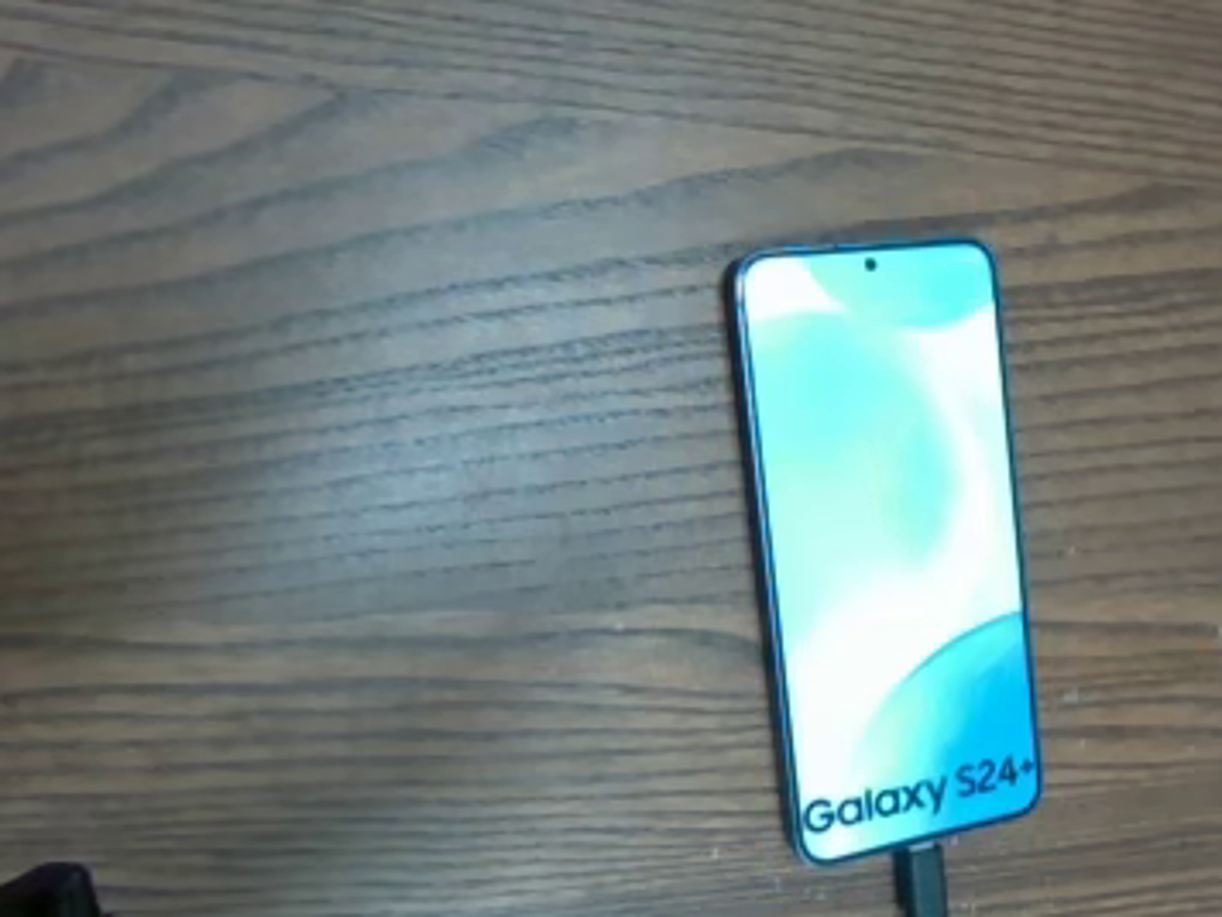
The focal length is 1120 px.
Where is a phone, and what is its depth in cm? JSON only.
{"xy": [870, 338], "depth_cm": 28.2}
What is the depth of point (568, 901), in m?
0.275
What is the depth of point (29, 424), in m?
0.233
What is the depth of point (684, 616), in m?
0.281
